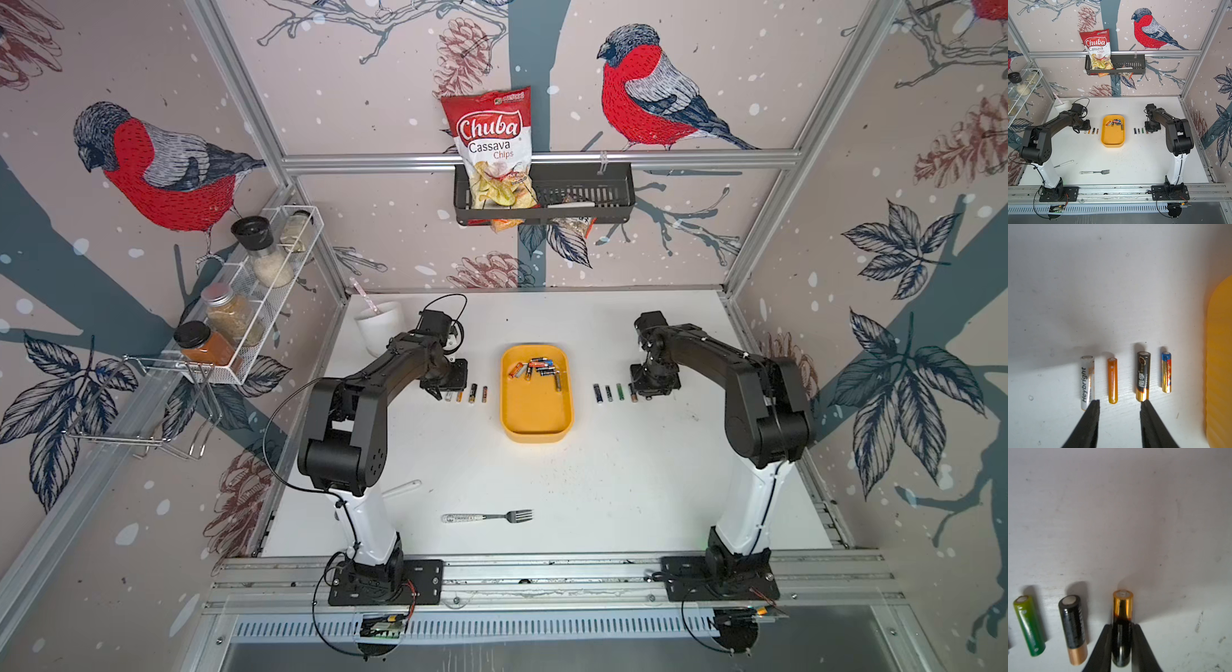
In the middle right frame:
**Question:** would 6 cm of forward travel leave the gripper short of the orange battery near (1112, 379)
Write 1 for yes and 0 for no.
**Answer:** 0

